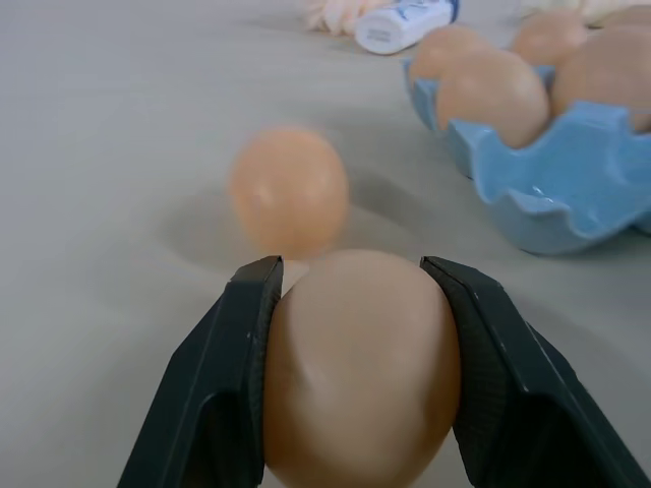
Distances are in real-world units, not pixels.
As the crow flies, point [366, 371] to point [530, 204] is 9.2 centimeters.
Measured from the camera, the farther of point [294, 290] and point [530, 204] is point [530, 204].
Measured from the camera, point [584, 392] is 6.2 centimeters away.
Relative to the camera, point [619, 122] sits at a depth of 13.1 centimeters.
Measured in 3D, the distance from point [631, 192] to point [584, 392] is 9.9 centimeters.
Straight-line distance, point [294, 290] to point [619, 122]: 12.5 centimeters.
Relative to the camera, point [399, 436] sits at a depth of 6.5 centimeters.
